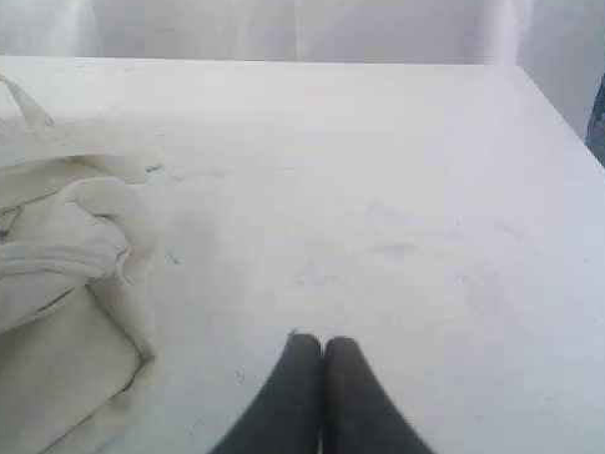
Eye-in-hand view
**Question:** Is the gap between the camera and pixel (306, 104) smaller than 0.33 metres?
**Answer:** Nope

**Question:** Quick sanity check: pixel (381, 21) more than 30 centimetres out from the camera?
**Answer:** Yep

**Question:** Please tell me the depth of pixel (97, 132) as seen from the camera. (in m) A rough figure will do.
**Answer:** 0.57 metres

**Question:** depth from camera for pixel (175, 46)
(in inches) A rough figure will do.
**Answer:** 30 inches

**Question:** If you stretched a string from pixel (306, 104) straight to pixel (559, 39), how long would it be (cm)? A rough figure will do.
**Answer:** 35 centimetres

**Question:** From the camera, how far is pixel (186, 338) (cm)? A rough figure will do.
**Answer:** 36 centimetres

